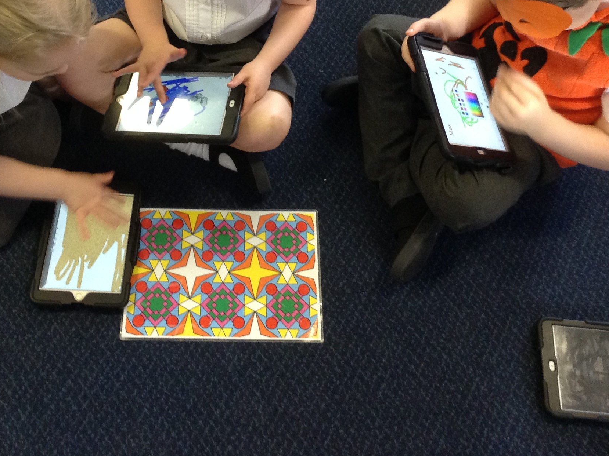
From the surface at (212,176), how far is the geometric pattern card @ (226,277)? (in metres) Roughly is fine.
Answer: They're about 0.16 m apart.
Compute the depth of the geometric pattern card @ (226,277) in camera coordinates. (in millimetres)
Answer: The camera is 1320 mm from the geometric pattern card @ (226,277).
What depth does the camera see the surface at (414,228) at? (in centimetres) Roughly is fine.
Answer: Roughly 131 cm.
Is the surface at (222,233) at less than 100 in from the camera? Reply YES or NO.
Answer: YES
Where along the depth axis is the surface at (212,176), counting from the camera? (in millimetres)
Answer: Close to 1396 mm.
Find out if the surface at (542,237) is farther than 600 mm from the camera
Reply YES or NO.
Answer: YES
